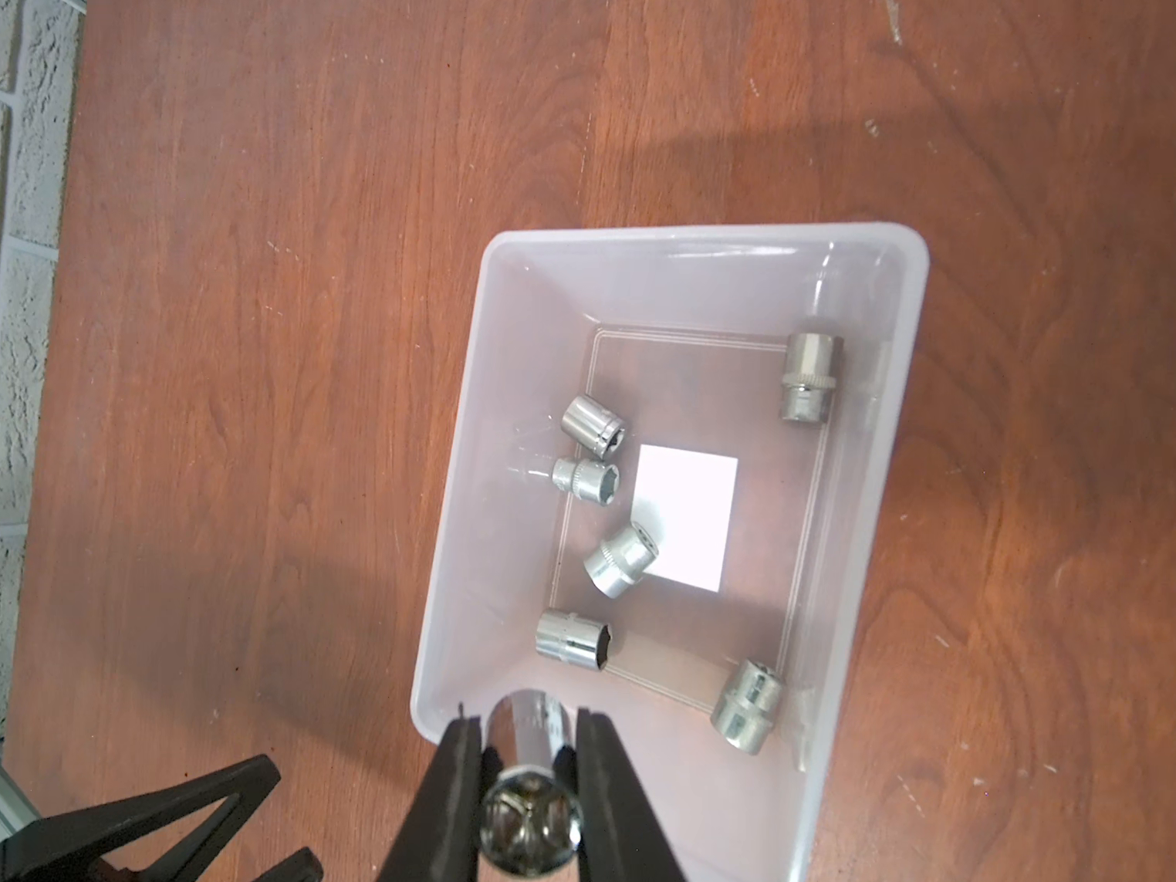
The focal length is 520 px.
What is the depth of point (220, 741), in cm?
33.8
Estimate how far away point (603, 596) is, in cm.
20.8
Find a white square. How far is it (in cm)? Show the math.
Location: (682, 484)
Edge pixels: (632, 510), (728, 525)
Span in pixels = sqrt((728 - 632)^2 + (525 - 510)^2) = 97 px
Actual span ≈ 3.6 cm
Distance = focal length * actual span / span in pixels = 520 * 3.6 / 97 = 19.3 cm
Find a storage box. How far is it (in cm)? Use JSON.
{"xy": [651, 319], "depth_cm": 19.3}
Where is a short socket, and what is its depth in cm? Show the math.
Location: (626, 554)
Edge pixels: (595, 585), (647, 534)
Span in pixels = sqrt((647 - 595)^2 + (585 - 534)^2) = 73 px
Actual span ≈ 2.7 cm
Distance = focal length * actual span / span in pixels = 520 * 2.7 / 73 = 19.2 cm
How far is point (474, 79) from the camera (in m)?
0.261
